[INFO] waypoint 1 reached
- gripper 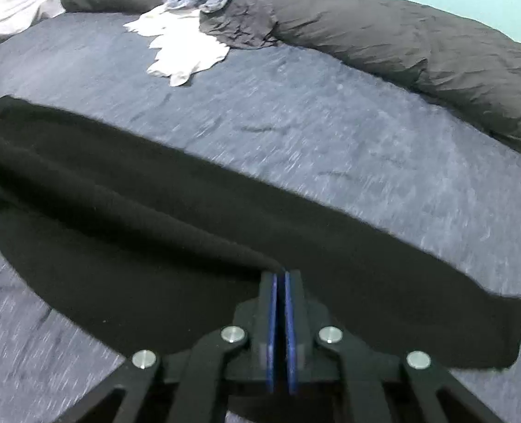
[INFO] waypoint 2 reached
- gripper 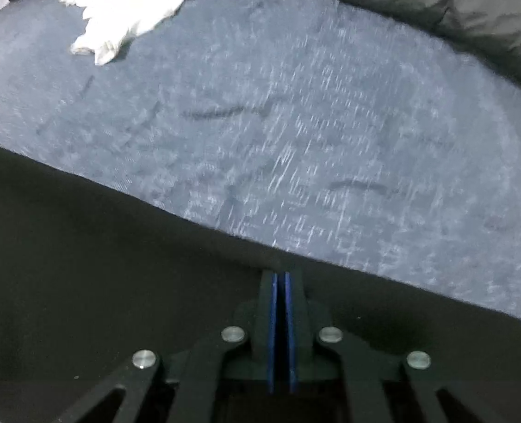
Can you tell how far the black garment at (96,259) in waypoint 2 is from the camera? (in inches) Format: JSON {"estimate_in": 5.4}
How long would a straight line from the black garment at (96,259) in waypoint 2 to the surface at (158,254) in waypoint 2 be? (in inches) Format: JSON {"estimate_in": 1.5}
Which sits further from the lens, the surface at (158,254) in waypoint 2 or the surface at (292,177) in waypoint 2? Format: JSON {"estimate": "surface at (292,177) in waypoint 2"}
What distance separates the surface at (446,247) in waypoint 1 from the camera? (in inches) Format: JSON {"estimate_in": 12.6}
